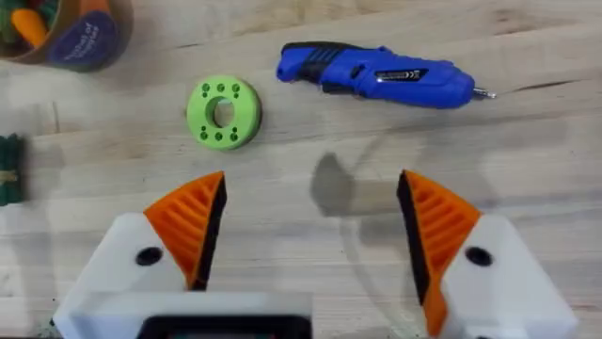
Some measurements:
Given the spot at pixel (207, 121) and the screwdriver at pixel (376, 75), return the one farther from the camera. the spot at pixel (207, 121)
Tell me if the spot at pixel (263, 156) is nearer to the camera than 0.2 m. no
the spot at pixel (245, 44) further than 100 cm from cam no
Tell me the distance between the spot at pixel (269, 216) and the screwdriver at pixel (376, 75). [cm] 20.2 cm
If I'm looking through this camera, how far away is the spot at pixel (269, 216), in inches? 16.3 in
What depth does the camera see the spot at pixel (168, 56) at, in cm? 44.0 cm
